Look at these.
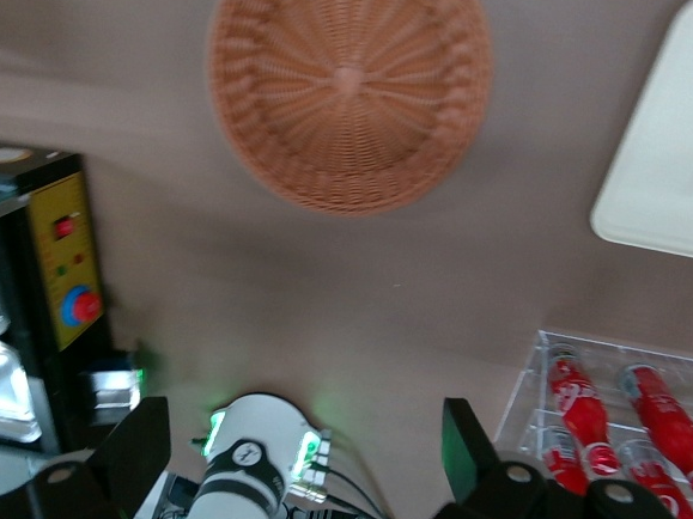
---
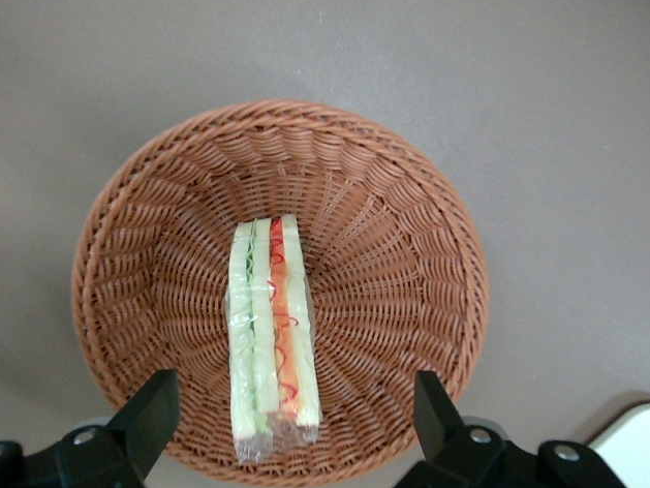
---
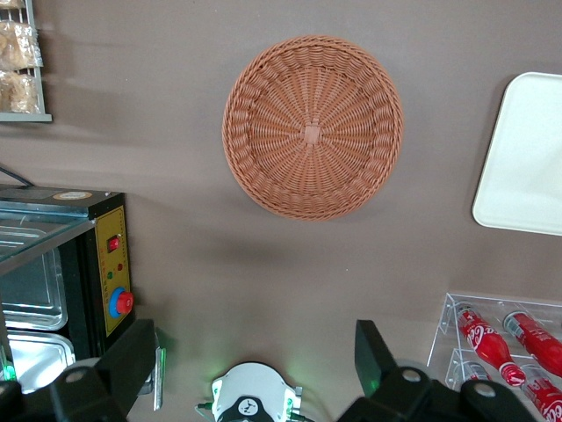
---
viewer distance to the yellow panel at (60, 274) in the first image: 598mm
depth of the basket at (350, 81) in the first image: 518mm
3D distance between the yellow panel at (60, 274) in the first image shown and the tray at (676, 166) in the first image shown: 755mm
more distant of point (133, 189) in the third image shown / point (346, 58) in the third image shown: Point (133, 189) in the third image shown
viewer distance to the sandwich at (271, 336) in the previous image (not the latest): 240mm
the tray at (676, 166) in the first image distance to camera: 516mm
